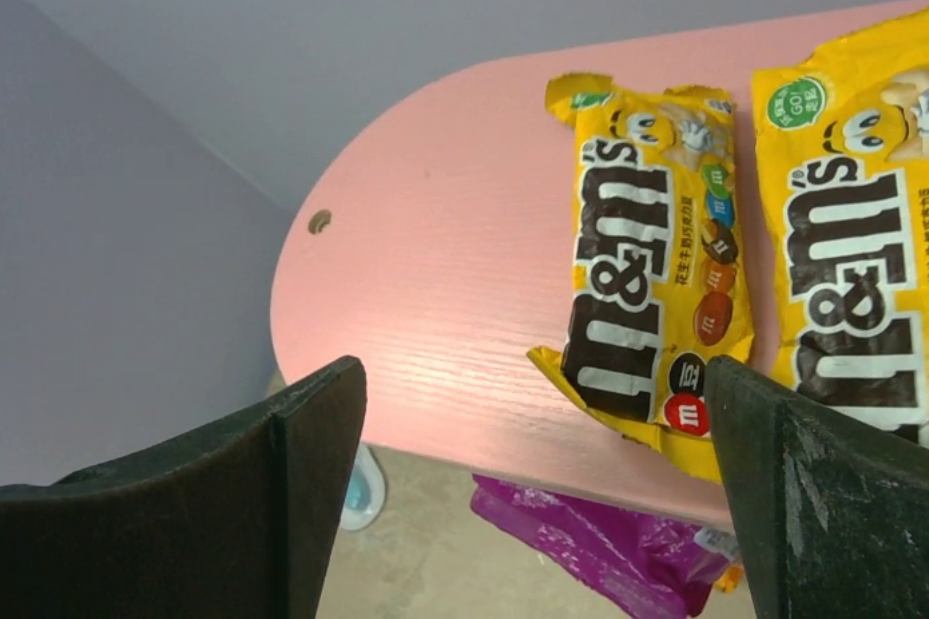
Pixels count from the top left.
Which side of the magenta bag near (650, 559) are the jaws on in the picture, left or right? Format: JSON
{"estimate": "left"}
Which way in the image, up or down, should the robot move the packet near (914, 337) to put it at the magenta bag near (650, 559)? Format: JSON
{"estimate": "down"}
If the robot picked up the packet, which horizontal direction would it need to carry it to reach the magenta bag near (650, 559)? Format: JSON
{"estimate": "left"}
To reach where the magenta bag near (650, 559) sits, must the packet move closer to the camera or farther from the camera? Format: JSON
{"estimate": "farther"}
